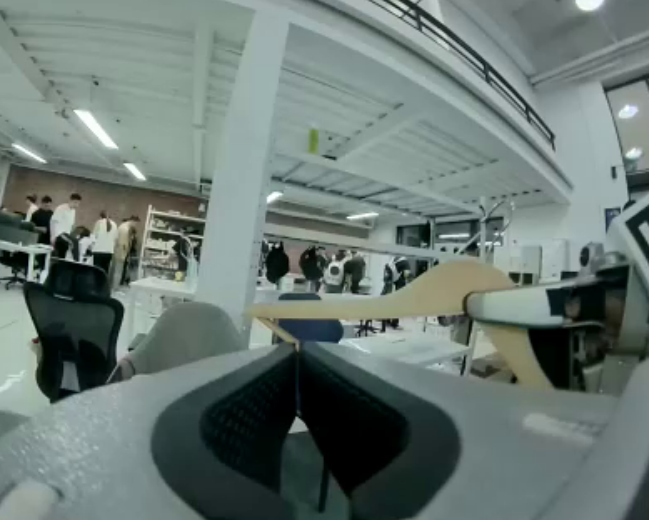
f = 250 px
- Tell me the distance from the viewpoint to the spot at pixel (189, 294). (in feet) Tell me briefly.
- Somewhere near 7.9 feet.
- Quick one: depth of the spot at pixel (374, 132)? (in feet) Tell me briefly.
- About 8.6 feet from the camera.
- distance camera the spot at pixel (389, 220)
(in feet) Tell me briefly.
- Roughly 16.1 feet from the viewpoint.
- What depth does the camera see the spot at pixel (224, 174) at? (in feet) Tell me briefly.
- Close to 3.3 feet.
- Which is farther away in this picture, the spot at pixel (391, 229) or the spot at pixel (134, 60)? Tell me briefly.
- the spot at pixel (391, 229)
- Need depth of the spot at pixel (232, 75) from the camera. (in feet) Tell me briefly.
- Maybe 6.1 feet.
